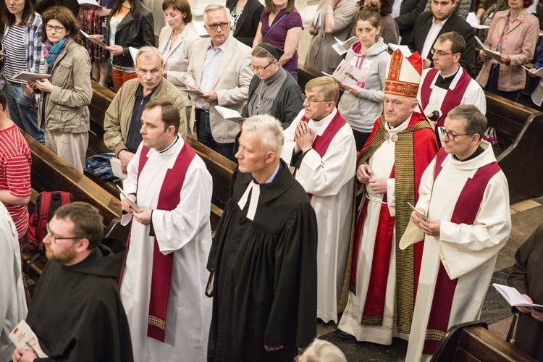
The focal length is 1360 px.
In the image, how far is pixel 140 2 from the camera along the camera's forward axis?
540 inches

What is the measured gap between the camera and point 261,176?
6906mm

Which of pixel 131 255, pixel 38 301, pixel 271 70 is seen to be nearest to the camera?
pixel 38 301

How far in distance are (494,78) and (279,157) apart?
8.19 metres

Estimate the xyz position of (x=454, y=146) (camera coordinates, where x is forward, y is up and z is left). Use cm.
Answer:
(798, 20, -107)

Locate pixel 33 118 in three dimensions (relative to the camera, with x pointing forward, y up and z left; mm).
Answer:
(13352, 614, 2331)

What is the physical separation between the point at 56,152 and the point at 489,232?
5.00 meters

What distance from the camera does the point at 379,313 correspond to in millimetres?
9500

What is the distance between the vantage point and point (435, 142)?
30.1 ft

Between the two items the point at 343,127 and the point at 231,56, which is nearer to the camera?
the point at 343,127

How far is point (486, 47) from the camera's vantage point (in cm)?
1452

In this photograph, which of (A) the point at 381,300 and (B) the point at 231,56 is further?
(B) the point at 231,56

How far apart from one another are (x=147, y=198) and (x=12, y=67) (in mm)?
4793

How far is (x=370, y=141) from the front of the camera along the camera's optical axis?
948cm

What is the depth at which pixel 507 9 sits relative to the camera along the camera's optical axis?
14797 mm

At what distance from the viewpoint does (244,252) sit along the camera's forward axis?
7.00 metres

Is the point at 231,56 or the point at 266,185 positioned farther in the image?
the point at 231,56

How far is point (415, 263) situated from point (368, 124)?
8.36ft

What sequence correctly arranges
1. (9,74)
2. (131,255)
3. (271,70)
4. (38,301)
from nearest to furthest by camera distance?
(38,301) < (131,255) < (271,70) < (9,74)

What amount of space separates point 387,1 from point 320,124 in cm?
422

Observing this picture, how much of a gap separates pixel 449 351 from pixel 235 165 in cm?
368

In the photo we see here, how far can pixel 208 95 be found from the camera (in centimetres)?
1121

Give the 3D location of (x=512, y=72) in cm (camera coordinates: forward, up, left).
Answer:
(1429, 114, -253)
